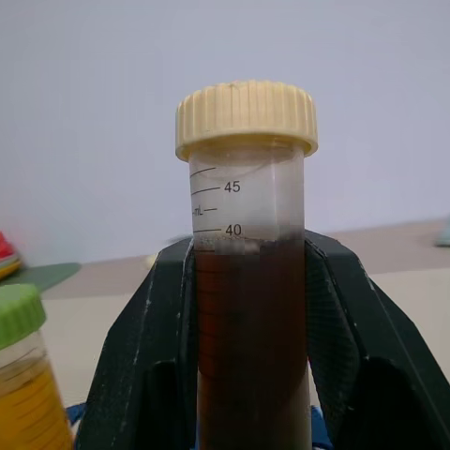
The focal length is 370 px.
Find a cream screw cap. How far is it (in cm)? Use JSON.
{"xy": [234, 108], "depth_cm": 7.5}
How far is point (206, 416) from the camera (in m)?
0.084
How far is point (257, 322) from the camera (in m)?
0.078
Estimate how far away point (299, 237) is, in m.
0.083
